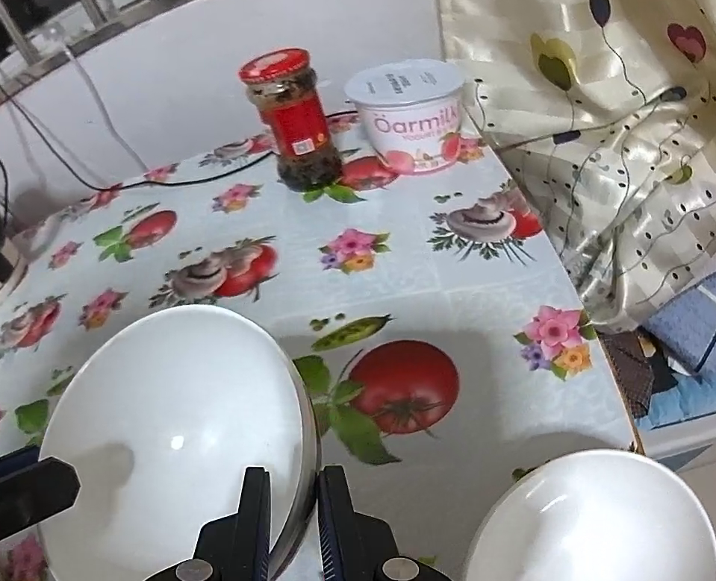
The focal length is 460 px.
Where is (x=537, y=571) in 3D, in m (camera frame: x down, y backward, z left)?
(0.114, -0.159, -0.082)

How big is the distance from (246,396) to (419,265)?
0.215 m

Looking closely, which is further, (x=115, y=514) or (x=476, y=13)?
(x=476, y=13)

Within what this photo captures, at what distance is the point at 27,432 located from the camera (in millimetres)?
301

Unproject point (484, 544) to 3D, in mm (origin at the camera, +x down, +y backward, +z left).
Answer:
(92, -148, -51)

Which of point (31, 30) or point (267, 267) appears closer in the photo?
point (267, 267)

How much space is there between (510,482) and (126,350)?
0.195 m

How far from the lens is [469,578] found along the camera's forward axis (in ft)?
0.457

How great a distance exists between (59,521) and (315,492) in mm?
99

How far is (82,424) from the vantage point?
0.149m

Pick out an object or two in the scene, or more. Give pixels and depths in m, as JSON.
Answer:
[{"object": "white bowl", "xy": [176, 444], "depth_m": 0.160}]

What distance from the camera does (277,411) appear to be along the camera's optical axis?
14.4 centimetres

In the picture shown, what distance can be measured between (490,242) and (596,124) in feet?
0.862

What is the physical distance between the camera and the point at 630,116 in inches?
16.53

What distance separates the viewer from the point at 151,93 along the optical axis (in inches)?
23.81

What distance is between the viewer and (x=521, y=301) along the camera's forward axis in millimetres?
299

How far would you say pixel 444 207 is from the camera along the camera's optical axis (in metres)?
0.388
